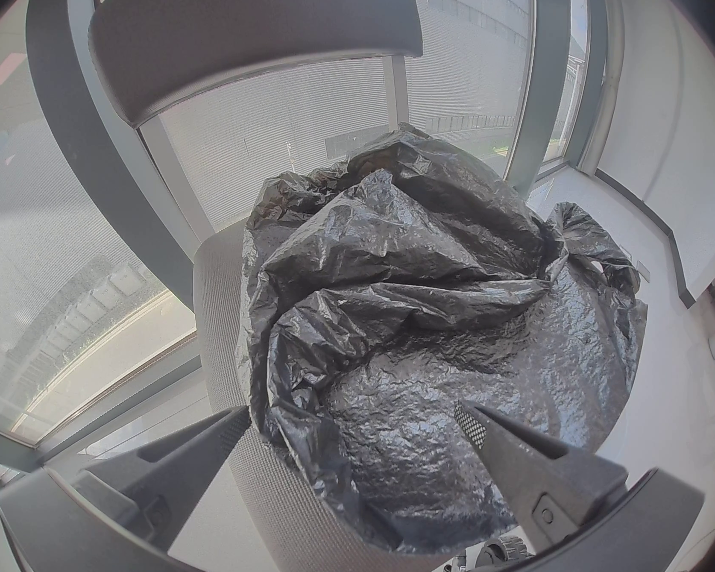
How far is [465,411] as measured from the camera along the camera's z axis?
0.09 meters

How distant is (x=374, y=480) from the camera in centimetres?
8.4

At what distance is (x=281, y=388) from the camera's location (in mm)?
94

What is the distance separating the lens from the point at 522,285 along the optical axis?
120 mm

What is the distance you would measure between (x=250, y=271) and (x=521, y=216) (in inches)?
8.19

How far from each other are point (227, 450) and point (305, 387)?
48mm

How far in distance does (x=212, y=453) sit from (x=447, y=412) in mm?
111

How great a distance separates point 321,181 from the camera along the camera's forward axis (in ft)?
0.65

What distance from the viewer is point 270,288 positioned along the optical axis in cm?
11.6

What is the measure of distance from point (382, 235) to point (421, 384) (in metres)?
0.09

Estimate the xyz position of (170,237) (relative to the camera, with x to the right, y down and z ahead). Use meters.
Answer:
(-0.267, -0.074, 0.254)

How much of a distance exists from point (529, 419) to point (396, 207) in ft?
0.47

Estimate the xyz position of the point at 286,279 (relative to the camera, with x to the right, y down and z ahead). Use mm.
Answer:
(-40, -4, 122)

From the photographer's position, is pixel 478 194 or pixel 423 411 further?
pixel 478 194

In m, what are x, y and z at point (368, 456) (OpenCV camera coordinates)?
(0.006, 0.085, 0.093)

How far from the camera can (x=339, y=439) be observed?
96 millimetres

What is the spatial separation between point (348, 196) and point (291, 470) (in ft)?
0.56

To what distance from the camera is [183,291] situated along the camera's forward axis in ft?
1.05

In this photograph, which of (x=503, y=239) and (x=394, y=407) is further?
(x=503, y=239)

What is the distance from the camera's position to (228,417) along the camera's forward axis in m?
0.07

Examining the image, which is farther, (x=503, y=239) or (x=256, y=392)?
(x=503, y=239)
